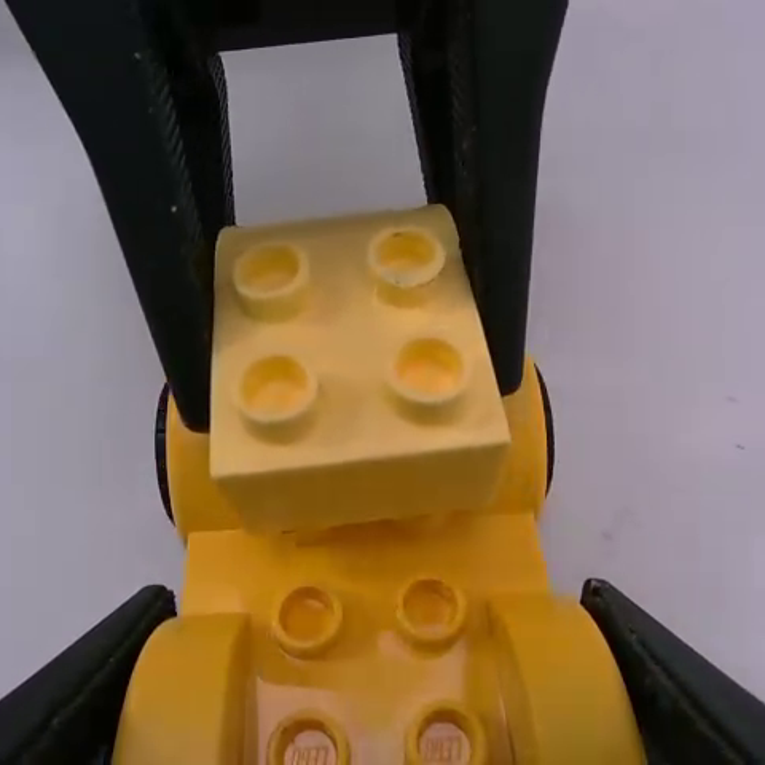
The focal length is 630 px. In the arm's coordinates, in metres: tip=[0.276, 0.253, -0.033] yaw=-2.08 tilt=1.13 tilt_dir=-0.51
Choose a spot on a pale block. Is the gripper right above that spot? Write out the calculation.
Pale block: pixel (354, 359)
Spot straight below the gripper: (374, 619)
Error right in the picture: about -0.003 m
Error up in the picture: about 0.017 m
Picture right, in the arm's axes = (cos(yaw), sin(yaw)) = (cos(-2.08), sin(-2.08)) = (-0.487, -0.873)
Picture up, in the arm's axes = (-sin(yaw), cos(yaw)) = (0.873, -0.487)
Move = error right * picture right + error up * picture up = -0.003 * (-0.487, -0.873) + 0.017 * (0.873, -0.487) = (0.016, -0.006) m
Target = tip + move = (0.276, 0.253) + (0.016, -0.006) = (0.292, 0.247) m
Distance to move = sqrt(0.016^2 + (-0.006)^2) = 0.017 m
Lined up (within 0.02 m)? 0.017 < 0.02, so yes
